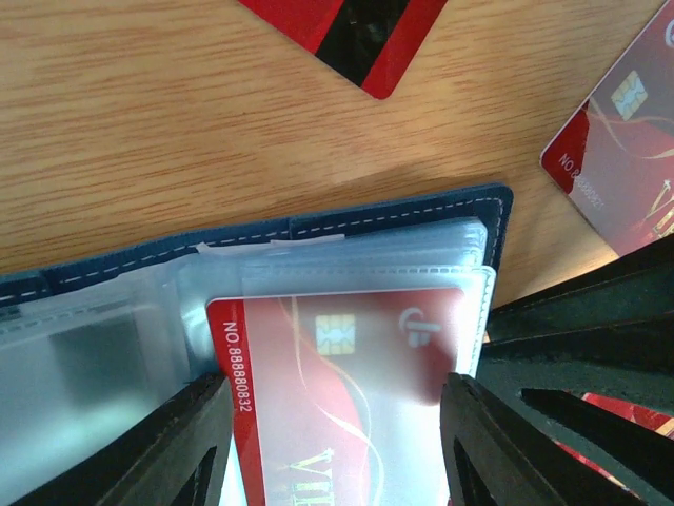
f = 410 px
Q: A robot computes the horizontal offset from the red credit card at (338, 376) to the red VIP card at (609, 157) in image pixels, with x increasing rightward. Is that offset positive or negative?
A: positive
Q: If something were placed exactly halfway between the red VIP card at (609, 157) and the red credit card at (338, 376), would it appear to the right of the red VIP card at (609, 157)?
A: no
